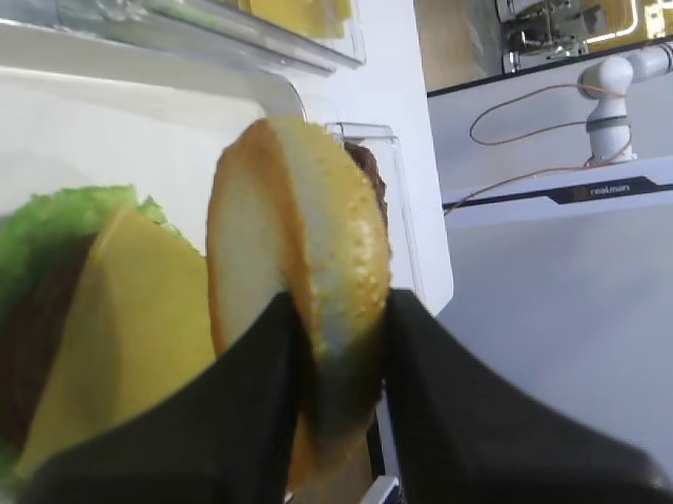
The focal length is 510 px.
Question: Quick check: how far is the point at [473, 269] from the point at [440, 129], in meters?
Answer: It comes to 0.49 m.

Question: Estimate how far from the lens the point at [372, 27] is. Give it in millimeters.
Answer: Close to 580 mm.

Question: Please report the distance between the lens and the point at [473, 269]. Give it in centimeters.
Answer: Maybe 175 cm.

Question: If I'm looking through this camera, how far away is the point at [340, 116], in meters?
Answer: It's roughly 0.47 m from the lens.

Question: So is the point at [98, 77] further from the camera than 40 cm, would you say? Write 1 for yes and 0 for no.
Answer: 0

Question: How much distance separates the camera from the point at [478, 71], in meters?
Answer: Maybe 4.65 m.

